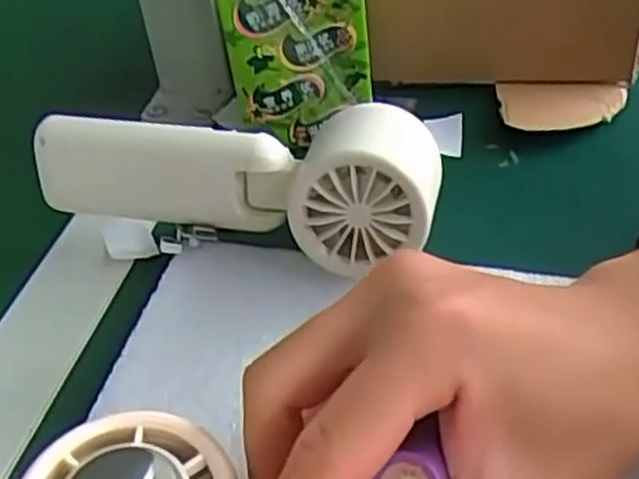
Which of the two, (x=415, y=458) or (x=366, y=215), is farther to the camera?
(x=366, y=215)

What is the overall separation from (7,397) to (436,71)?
0.844 ft

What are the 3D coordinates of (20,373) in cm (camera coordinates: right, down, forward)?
(-11.8, 5.3, 32.4)

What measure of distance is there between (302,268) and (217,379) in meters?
0.060

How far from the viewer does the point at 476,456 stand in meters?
0.188

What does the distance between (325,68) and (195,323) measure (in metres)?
0.136

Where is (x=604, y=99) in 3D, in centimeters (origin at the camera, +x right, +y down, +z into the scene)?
(14.5, -7.1, 40.6)

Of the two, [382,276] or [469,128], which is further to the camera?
[469,128]

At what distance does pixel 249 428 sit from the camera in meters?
0.210

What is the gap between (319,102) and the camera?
15.13 inches

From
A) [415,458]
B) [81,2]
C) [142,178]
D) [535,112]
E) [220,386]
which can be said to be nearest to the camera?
[415,458]

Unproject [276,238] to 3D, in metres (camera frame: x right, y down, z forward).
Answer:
(-0.018, 0.000, 0.338)

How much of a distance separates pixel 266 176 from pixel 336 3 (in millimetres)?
90

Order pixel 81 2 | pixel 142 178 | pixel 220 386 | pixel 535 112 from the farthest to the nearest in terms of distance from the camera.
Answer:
1. pixel 81 2
2. pixel 535 112
3. pixel 142 178
4. pixel 220 386

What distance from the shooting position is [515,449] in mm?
187

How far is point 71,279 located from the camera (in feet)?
1.181

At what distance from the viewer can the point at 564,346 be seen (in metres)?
0.201

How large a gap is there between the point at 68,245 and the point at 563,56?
0.258 m

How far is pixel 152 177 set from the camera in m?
0.335

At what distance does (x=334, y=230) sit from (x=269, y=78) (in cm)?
9.9

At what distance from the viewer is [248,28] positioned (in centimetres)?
36.0

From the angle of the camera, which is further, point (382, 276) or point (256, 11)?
point (256, 11)

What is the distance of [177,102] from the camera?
0.436 meters
